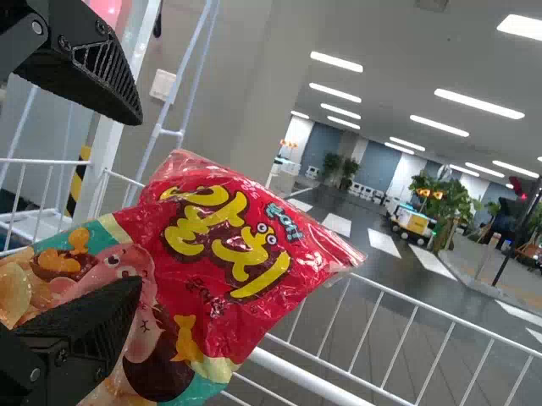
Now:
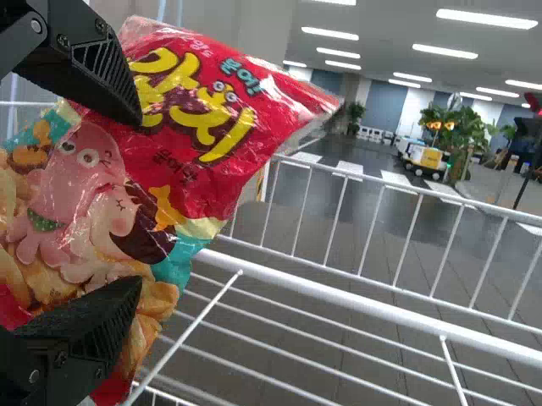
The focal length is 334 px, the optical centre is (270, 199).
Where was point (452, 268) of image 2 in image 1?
[431, 349]
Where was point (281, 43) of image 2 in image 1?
[290, 100]
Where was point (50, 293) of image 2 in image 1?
hidden
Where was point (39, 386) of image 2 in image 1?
on the gripper
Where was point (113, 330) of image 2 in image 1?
on the gripper
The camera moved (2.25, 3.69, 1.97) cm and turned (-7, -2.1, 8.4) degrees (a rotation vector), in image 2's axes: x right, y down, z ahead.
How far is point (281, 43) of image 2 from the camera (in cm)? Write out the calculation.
Same point in image 1: (290, 100)
Lens distortion: small
Without the rotation = (290, 100) rotated by (7, 2.1, -8.4) degrees = (285, 51)
Parallax in y = 51 - 43 = 8 px, too small to triangulate
Estimated depth ~ 180.7 cm
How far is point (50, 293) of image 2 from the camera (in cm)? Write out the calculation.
Same point in image 1: hidden, so can't triangulate
Estimated depth ~ 16.9 cm
